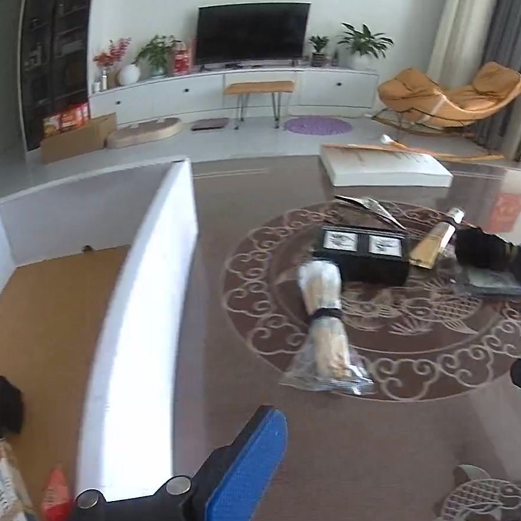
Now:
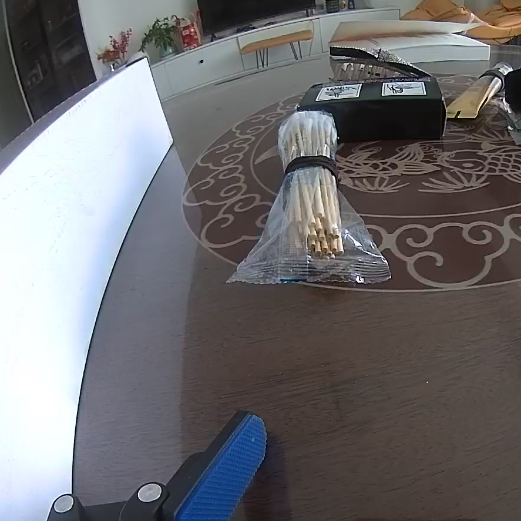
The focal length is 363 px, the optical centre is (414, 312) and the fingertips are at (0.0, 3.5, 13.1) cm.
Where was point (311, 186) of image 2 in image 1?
[332, 333]
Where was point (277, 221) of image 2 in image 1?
[312, 352]
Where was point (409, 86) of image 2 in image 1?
[389, 243]
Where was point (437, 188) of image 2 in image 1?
[400, 331]
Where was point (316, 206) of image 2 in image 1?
[337, 349]
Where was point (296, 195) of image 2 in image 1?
[324, 339]
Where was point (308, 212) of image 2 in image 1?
[332, 352]
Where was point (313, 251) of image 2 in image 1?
[335, 376]
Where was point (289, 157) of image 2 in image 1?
[314, 303]
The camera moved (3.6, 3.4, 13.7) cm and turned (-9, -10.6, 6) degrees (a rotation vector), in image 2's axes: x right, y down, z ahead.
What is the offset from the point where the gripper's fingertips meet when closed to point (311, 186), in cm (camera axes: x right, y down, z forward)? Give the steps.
Same point in image 1: (332, 333)
Lens distortion: too large to triangulate
Depth ~ 15.9 cm
Right of the camera ~ -4.9 cm
Down from the camera ~ -5.9 cm
From the fingertips = (right, down, depth) - fingertips = (-4.9, -5.9, 15.9) - (0.0, 3.5, 13.1) = (-4.9, -9.4, 2.8) cm
If I closed now, would that point be between the fingertips? no
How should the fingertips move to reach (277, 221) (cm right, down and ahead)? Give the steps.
Same point in image 1: (312, 352)
Lens distortion: noticeable, but triangulation still works here
With the camera's turn undone = (312, 352) rotated by (9, 10.6, -6) degrees = (384, 301)
Disparity in x = 384 - 277 = 107 px
Pixels from centre = 384 - 414 = -30 px
Depth = (focal length * move right - pixels from centre * move ahead) / disparity = (363 * 3.6 - (-30) * 13.7) / 107 = (1306.8 - (-411)) / 107 = 1717.8 / 107 = 16.1 cm
Right of the camera ~ -6.6 cm
Down from the camera ~ -4.3 cm
From the fingertips = (right, down, depth) - fingertips = (-6.6, -4.3, 16.1) - (0.0, 3.5, 13.1) = (-6.6, -7.8, 3.0) cm
If I closed now, would that point be between the fingertips? no
